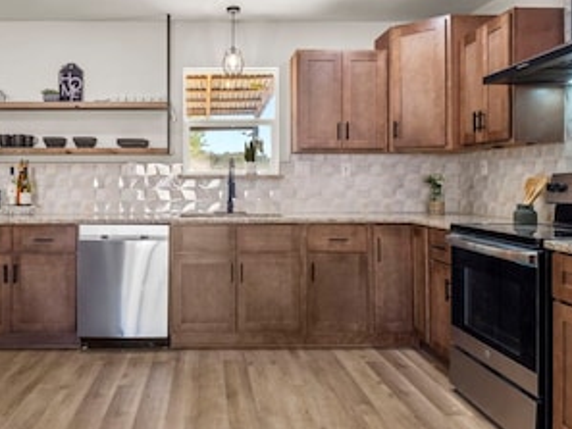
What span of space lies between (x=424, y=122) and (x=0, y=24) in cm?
344

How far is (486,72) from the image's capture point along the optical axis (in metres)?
3.70

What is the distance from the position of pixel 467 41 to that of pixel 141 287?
2784 millimetres

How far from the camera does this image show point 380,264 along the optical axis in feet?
13.5

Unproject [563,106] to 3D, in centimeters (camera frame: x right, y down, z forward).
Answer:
(162, -66, 357)

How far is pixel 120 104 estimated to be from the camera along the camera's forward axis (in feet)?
14.1

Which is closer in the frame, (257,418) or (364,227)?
(257,418)

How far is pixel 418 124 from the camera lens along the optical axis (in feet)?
13.7

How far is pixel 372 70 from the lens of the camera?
434 centimetres

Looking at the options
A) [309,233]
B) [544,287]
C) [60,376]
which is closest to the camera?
[544,287]

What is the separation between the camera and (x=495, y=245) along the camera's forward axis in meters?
2.86

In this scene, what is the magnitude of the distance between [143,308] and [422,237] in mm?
1955

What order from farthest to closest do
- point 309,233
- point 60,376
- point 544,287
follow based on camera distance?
1. point 309,233
2. point 60,376
3. point 544,287

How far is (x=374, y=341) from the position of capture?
4.13 meters

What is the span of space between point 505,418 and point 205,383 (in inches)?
60.0

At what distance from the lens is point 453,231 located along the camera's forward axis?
3305 mm

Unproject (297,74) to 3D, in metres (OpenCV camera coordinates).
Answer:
(0.07, -1.07, 4.27)

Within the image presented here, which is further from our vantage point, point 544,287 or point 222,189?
point 222,189

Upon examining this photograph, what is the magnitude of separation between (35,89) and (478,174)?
360 centimetres

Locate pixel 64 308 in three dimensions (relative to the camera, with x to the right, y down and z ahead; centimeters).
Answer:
(-155, 65, 385)

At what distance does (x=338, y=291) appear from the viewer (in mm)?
4070

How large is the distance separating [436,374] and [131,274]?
2029 millimetres

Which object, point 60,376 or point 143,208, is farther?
point 143,208
